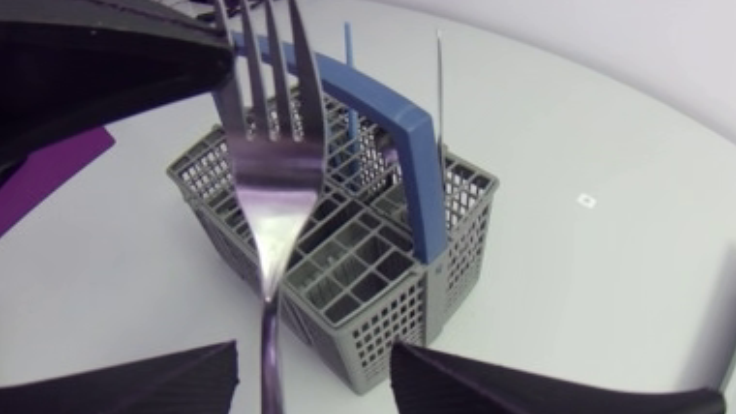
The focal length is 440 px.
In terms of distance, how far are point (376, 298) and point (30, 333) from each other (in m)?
0.425

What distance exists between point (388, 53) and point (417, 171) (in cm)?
51.2

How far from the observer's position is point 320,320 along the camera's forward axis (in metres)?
0.228

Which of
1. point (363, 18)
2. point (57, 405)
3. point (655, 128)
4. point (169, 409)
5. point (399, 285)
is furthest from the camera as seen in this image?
point (363, 18)

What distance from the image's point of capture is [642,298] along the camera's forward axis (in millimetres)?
332

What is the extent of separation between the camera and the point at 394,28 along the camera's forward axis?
72.6 cm

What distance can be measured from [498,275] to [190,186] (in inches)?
10.46

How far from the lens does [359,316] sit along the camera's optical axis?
22.7 cm

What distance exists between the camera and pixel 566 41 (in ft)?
1.968

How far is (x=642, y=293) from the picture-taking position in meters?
0.335

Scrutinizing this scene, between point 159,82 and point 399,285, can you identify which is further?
point 399,285

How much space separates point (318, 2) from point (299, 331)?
2.480 feet

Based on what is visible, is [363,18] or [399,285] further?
[363,18]

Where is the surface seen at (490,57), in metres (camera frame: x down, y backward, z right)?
(-0.227, -0.623, 0.189)

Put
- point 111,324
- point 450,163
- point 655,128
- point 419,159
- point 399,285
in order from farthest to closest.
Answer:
point 655,128, point 111,324, point 450,163, point 399,285, point 419,159

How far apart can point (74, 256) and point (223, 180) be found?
29.1cm

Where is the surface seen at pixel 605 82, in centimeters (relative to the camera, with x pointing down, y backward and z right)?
(-18.4, -55.6, 34.7)

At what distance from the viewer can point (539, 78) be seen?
1.874 ft

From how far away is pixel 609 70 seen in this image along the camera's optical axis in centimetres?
57.3

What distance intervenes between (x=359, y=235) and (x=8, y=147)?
205 mm

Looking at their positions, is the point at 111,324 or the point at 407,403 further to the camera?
the point at 111,324

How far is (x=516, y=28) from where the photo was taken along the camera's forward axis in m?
0.654

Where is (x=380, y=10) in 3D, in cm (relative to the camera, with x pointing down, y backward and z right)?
(-37.8, -79.0, 3.1)
